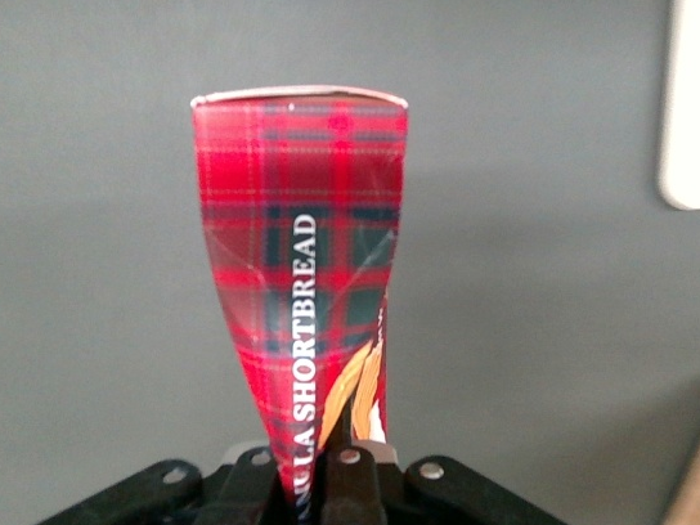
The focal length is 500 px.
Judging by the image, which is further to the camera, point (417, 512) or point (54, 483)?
point (54, 483)

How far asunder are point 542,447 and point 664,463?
0.145m

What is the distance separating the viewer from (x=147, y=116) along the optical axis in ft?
1.436

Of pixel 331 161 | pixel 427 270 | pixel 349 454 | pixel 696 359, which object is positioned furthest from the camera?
pixel 696 359

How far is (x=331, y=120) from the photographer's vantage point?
3.65 inches

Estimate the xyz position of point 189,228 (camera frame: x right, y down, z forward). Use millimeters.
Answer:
(-150, -32, 466)

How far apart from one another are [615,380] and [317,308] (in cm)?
52.9

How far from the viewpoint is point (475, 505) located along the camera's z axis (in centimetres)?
9.7

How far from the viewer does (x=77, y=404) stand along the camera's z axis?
0.506m

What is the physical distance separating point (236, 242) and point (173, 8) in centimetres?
40.5

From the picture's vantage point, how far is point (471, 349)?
0.511 metres

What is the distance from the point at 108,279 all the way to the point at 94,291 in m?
0.019

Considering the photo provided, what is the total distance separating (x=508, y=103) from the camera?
45.0 cm

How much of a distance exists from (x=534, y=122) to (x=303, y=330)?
422 mm

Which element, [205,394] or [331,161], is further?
[205,394]

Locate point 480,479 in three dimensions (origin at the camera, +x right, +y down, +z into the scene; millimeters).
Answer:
(28, 46, 107)

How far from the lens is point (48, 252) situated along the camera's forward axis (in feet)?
1.524

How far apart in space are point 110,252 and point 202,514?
1.406ft

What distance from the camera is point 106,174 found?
44.9cm

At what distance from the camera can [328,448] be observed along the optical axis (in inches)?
4.61

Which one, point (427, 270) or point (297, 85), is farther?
point (427, 270)

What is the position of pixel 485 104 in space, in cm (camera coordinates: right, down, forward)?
(12.3, -14.3, 44.9)

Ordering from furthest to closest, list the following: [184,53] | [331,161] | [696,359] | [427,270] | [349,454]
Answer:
1. [696,359]
2. [427,270]
3. [184,53]
4. [349,454]
5. [331,161]
